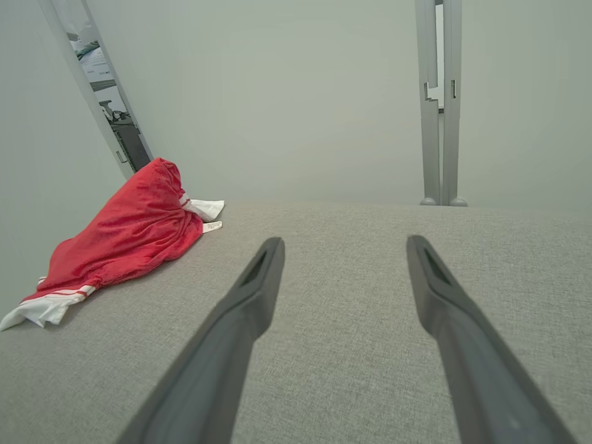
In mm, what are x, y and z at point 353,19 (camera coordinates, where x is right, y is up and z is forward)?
(118, 418, 612)

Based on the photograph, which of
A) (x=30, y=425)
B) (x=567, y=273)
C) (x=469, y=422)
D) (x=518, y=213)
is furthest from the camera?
(x=518, y=213)

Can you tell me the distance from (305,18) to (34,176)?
28.70 inches

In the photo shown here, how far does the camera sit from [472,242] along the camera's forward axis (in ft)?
1.02

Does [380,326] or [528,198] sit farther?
[528,198]

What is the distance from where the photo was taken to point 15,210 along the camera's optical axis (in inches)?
29.63

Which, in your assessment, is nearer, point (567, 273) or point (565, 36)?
point (567, 273)

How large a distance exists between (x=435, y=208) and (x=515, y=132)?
31.7 cm

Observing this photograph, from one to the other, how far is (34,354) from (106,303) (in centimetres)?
8.2

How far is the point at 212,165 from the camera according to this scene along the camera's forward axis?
1041mm

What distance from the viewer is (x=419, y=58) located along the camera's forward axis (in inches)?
22.82

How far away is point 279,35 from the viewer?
71.3 centimetres

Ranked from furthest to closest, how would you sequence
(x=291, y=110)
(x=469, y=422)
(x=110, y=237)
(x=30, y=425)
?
(x=291, y=110)
(x=110, y=237)
(x=30, y=425)
(x=469, y=422)

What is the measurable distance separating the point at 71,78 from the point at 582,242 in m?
1.08

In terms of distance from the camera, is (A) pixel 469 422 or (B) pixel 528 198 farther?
(B) pixel 528 198

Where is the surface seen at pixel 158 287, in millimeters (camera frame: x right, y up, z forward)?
(-166, -80, 394)

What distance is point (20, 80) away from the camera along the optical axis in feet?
2.42

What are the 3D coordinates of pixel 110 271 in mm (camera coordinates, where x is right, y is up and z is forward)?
(-233, -62, 412)

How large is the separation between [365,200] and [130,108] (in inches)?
34.76

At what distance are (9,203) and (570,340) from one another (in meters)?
1.01

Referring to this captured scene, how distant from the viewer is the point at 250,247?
1.380ft

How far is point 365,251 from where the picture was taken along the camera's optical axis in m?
0.34

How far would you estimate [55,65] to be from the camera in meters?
0.78
